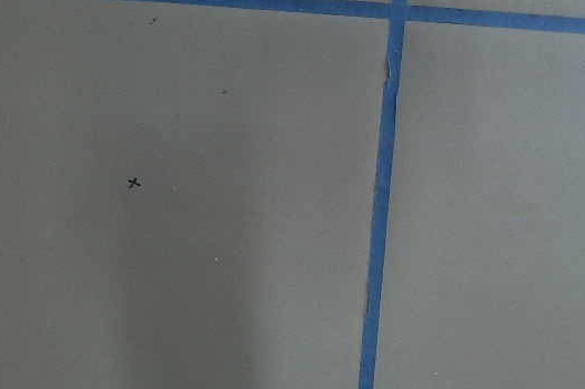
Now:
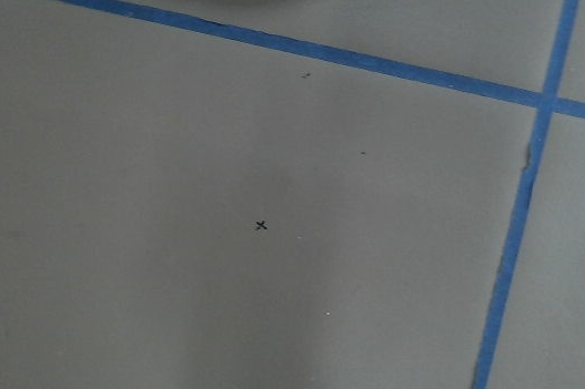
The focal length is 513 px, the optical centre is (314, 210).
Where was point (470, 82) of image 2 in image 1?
[318, 3]
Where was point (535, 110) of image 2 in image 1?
[388, 21]
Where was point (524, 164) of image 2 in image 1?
[384, 78]
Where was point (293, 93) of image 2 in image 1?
[142, 41]
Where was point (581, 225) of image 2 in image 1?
[448, 130]
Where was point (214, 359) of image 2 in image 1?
[114, 322]
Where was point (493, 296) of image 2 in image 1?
[374, 214]
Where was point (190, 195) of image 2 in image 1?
[57, 163]
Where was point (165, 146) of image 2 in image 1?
[23, 117]
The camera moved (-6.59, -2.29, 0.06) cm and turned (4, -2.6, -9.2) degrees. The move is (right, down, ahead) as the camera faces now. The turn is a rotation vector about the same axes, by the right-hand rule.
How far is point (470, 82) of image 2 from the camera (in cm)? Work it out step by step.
Same point in image 1: (318, 3)
Lens distortion: small
Without the rotation = (318, 3) rotated by (-4, 2.6, 9.2) degrees = (370, 48)
Parallax in x = 370 - 470 = -100 px
Pixels from centre = 370 - 314 = 56 px
Depth = (focal length · move right - pixels from centre · move ahead) / parallax = (513 · (-6.59) - 56 · 0.06) / (-100) = (-3380.67 - 3.36) / (-100) = -3384.03 / (-100) = 33.8 cm
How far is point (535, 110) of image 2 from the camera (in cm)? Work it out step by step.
Same point in image 1: (388, 21)
Lens distortion: small
Without the rotation = (388, 21) rotated by (-4, 2.6, 9.2) degrees = (436, 75)
Parallax in x = 436 - 535 = -99 px
Pixels from centre = 436 - 314 = 122 px
Depth = (focal length · move right - pixels from centre · move ahead) / parallax = (513 · (-6.59) - 122 · 0.06) / (-99) = (-3380.67 - 7.32) / (-99) = -3387.99 / (-99) = 34.2 cm
